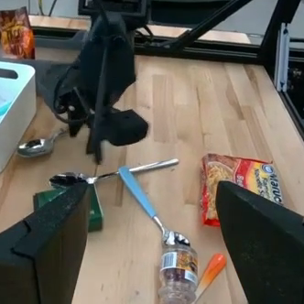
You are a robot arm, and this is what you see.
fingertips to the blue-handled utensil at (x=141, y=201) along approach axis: 26.5 cm
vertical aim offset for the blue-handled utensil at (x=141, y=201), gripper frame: down by 16.4 cm
